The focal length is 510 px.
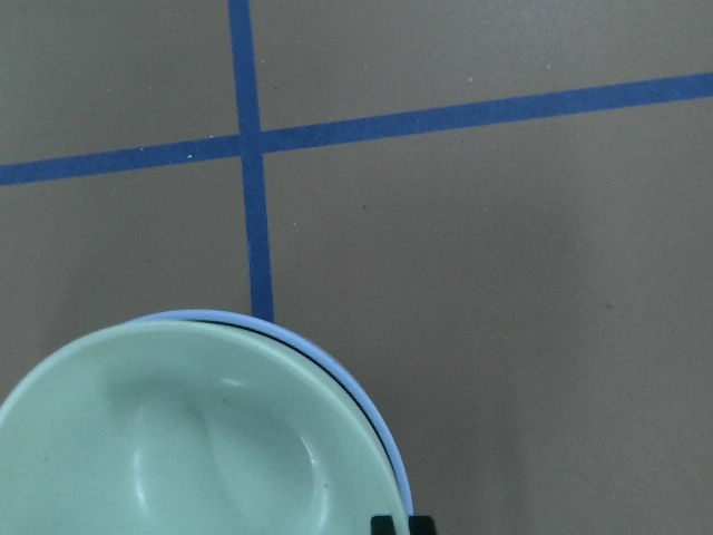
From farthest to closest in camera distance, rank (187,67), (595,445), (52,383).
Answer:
(187,67) > (595,445) > (52,383)

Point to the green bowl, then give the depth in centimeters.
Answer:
(188, 446), 19.8 centimeters

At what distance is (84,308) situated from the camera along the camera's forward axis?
236mm

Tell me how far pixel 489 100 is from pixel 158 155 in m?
0.15

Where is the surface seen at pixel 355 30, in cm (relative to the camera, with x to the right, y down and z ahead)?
(0.0, -10.4, 22.7)

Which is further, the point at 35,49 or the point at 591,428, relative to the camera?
the point at 35,49

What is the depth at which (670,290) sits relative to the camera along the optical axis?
0.20m

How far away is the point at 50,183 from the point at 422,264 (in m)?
0.18

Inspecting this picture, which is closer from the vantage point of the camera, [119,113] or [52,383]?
[52,383]

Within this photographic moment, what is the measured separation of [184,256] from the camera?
231 mm

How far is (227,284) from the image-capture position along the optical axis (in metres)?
0.23

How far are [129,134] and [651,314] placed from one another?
0.24 m

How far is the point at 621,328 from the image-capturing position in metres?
0.20

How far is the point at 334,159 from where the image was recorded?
224mm

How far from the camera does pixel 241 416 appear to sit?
0.20m

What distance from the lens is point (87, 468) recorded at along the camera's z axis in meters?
0.18

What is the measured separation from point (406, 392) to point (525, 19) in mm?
165

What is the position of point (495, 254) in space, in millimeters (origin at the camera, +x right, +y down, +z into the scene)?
(57, -5, 213)
